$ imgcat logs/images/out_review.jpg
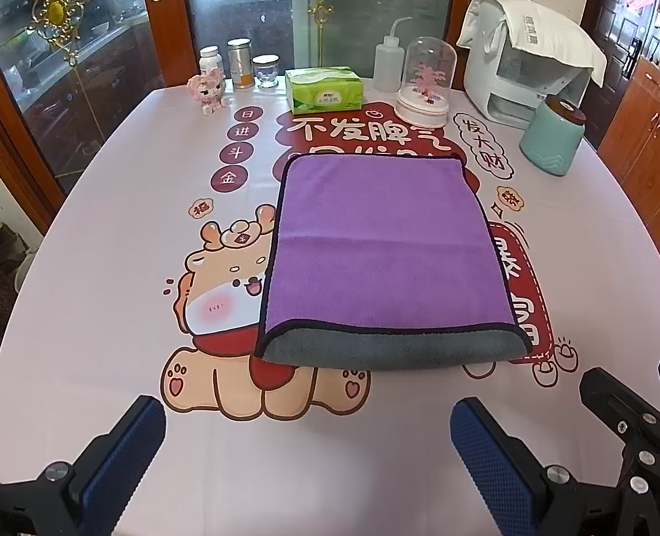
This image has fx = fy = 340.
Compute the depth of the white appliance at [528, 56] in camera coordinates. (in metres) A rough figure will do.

approx. 0.52 metres

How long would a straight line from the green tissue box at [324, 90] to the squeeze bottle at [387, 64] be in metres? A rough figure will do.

approx. 0.19 metres

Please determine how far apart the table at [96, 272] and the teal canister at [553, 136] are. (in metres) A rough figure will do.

approx. 0.77 metres

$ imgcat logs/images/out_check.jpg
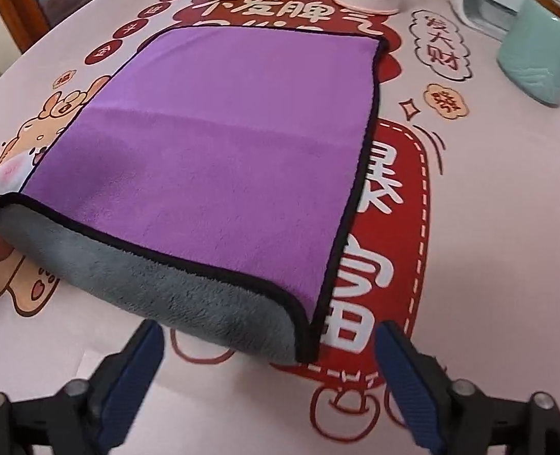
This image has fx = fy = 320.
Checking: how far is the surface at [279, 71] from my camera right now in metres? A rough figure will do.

approx. 0.28 metres

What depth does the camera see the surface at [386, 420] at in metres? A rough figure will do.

approx. 0.15 metres

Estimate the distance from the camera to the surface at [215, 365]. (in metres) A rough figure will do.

approx. 0.16 metres

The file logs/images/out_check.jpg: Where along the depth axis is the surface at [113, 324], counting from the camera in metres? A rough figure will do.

approx. 0.17 metres

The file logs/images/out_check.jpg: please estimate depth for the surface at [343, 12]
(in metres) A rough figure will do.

approx. 0.36 metres

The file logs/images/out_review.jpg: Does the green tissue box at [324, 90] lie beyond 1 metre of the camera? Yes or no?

no

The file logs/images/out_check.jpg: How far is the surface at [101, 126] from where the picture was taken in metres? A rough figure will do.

approx. 0.26 metres

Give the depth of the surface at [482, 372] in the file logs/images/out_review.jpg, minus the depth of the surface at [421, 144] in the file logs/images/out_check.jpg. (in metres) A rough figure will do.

0.09 metres

